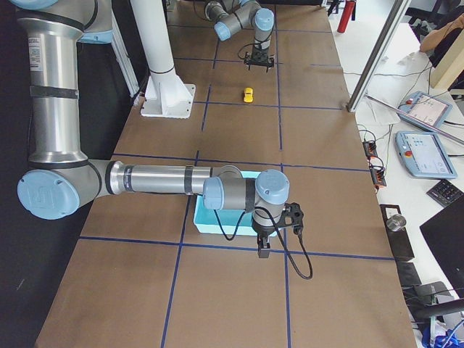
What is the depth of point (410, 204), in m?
1.238
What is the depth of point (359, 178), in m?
1.193
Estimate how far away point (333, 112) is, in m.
1.444
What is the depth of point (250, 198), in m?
0.593
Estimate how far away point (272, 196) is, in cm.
57.0
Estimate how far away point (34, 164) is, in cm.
56.5
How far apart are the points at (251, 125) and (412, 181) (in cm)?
83.5
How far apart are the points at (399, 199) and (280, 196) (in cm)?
96.8
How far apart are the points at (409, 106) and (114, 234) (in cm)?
170.6
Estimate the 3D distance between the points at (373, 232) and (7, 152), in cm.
127.0
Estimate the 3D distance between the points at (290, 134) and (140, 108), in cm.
80.9
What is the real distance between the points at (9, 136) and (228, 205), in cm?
67.0
